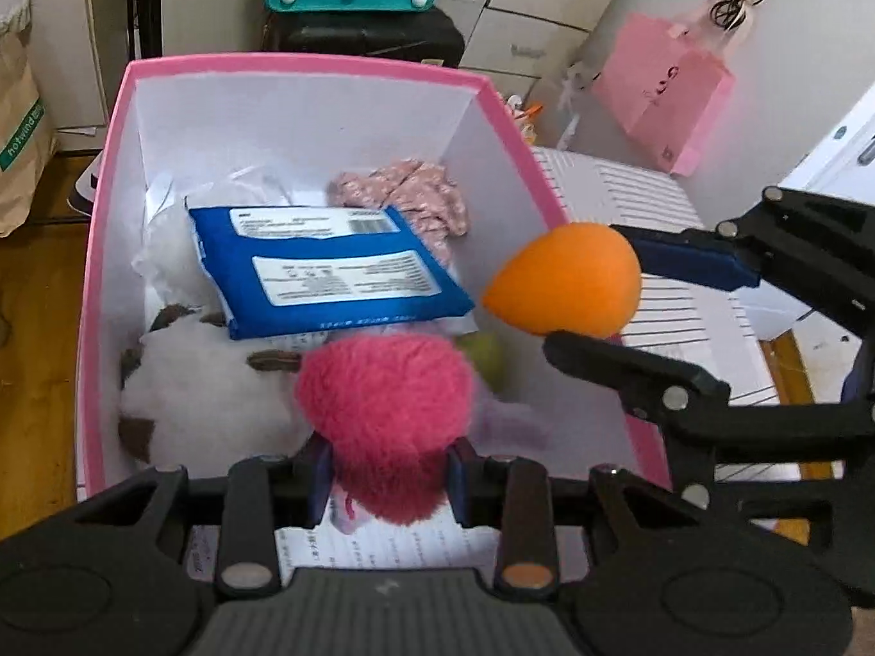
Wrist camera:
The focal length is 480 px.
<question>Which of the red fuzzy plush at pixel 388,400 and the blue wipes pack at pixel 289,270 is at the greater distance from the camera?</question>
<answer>the blue wipes pack</answer>
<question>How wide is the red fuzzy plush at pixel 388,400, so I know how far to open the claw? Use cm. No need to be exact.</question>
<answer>approx. 5 cm</answer>
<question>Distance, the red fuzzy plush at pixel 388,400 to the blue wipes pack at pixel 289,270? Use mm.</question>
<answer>approx. 93 mm</answer>
